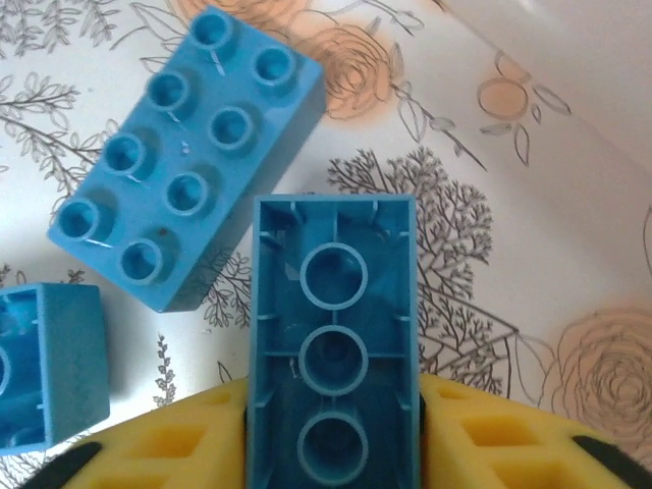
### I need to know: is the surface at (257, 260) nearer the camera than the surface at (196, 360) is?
yes

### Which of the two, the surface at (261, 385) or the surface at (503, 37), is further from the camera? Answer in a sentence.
It's the surface at (503, 37).

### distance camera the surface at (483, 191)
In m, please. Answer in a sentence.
I'd estimate 0.100 meters.

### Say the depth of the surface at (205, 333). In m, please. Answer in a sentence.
I'd say 0.099 meters.

